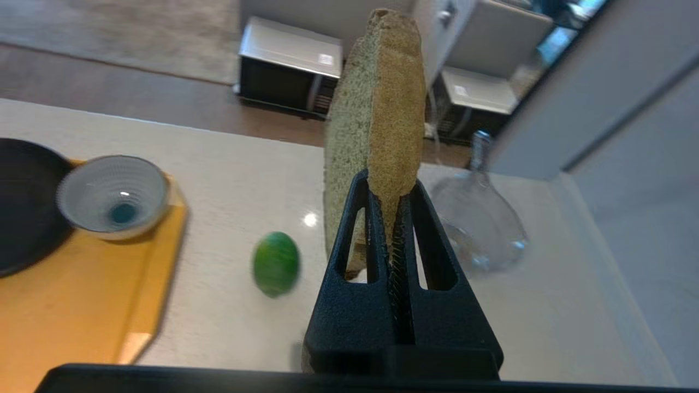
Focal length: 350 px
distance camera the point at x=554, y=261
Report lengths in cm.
61.6 centimeters
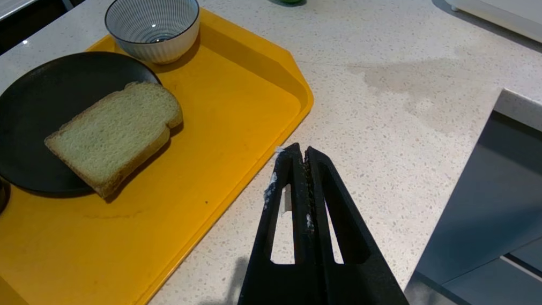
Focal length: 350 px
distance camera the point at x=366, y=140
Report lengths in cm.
42.1 centimeters
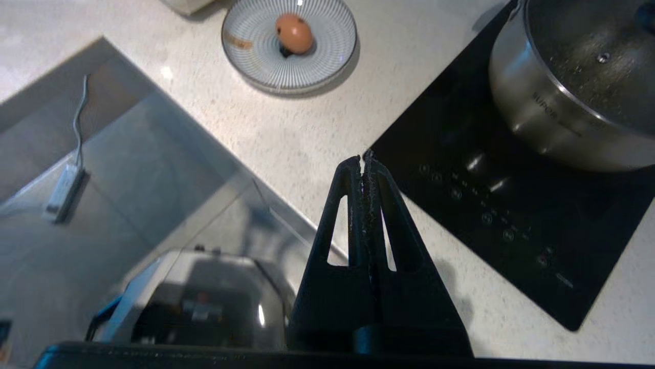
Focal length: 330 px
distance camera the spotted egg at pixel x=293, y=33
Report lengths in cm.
42.3 centimeters
